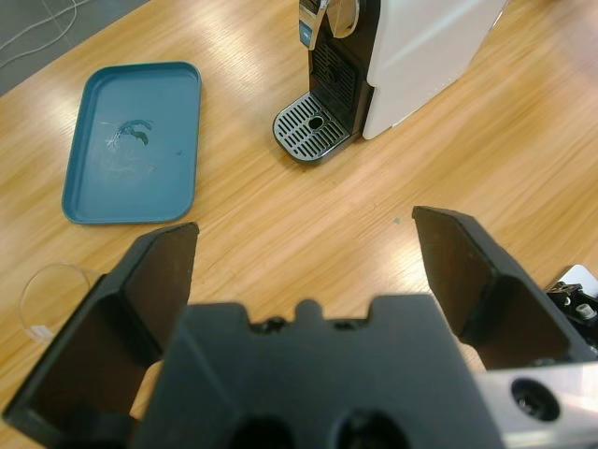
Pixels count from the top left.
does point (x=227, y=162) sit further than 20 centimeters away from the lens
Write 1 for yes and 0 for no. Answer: 1
